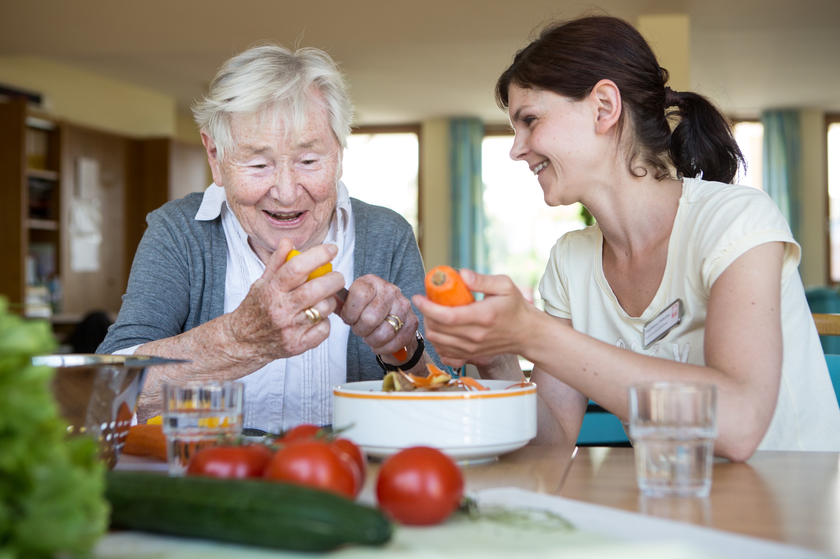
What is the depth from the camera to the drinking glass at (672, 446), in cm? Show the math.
Opposite edges: (670, 381), (670, 496)
True span across the line of sight ≈ 12.7 cm
Span in pixels = 496 - 381 = 115 px
Focal length ≈ 770 px
Distance = focal length × true span / span in pixels = 770 × 12.7 / 115 = 85.0 cm
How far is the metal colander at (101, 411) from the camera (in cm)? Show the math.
Opposite edges: (31, 361), (188, 361)
True span across the line of sight ≈ 17.7 cm
Span in pixels = 188 - 31 = 157 px
Distance = focal length × true span / span in pixels = 770 × 17.7 / 157 = 86.8 cm
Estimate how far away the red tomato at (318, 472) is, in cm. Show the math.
Opposite edges: (270, 460), (361, 480)
True span across the line of sight ≈ 8.5 cm
Span in pixels = √((361 - 270)² + (480 - 460)²) = 93 px
Distance = focal length × true span / span in pixels = 770 × 8.5 / 93 = 70.4 cm
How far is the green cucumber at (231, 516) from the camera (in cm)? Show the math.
Opposite edges: (105, 493), (392, 529)
True span across the line of sight ≈ 22.5 cm
Span in pixels = √((392 - 105)² + (529 - 493)²) = 289 px
Distance = focal length × true span / span in pixels = 770 × 22.5 / 289 = 59.9 cm
